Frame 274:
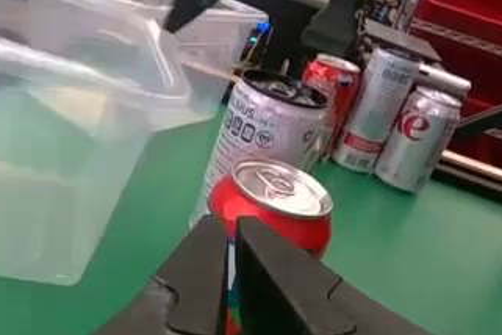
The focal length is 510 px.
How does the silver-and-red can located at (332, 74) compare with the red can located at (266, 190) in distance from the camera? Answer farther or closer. Farther.
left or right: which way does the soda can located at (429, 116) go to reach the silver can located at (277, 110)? Left.
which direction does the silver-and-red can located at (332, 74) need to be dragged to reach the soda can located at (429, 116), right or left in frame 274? Right.
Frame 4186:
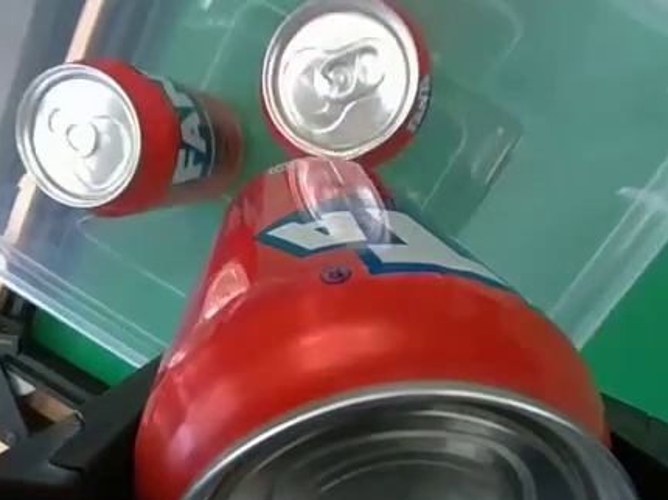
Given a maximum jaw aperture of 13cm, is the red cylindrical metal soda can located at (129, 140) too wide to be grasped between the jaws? No.
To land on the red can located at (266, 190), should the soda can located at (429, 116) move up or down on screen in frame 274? Down.
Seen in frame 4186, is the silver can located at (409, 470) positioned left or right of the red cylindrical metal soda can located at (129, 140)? Right.
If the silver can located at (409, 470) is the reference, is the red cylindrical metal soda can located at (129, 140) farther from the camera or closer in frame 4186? Farther.
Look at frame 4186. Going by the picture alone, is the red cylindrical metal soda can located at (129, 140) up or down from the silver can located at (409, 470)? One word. Up.
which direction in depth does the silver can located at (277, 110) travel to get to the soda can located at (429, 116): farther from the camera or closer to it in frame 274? Farther.
